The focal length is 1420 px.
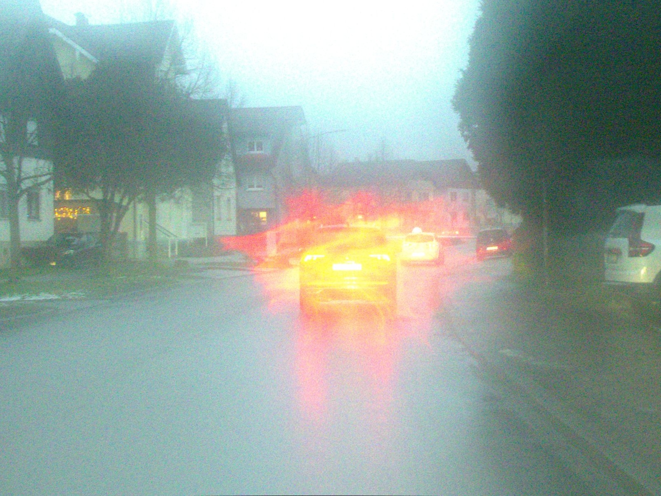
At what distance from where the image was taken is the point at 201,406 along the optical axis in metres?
11.8

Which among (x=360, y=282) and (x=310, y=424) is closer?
(x=310, y=424)

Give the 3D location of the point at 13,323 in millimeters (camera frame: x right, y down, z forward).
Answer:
(-5394, 1272, 24021)

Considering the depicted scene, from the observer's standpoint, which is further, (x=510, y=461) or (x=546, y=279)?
(x=546, y=279)

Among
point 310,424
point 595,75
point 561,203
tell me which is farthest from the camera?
point 561,203

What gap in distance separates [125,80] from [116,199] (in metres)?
11.5

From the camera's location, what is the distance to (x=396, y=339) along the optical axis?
82.0 ft

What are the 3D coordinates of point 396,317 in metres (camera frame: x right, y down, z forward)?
(1.17, 1.22, 25.14)

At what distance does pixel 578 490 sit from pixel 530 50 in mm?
15394

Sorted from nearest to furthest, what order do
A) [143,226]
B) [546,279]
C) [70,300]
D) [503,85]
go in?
[503,85] < [70,300] < [546,279] < [143,226]

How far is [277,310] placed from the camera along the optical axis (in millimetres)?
25131

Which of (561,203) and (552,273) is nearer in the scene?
(561,203)

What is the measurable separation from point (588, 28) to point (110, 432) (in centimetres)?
1333

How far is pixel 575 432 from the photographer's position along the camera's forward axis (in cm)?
1001

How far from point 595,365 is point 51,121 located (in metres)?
26.1

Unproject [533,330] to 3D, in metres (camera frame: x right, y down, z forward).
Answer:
(2.77, 1.11, 19.34)

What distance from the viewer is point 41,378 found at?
14224 millimetres

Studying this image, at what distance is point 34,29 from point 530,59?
1859cm

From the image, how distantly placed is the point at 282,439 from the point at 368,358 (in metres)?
15.1

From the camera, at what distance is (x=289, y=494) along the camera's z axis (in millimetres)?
8040

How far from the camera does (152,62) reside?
51.8 meters

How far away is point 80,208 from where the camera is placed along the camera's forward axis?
68353 millimetres

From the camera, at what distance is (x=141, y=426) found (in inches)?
421
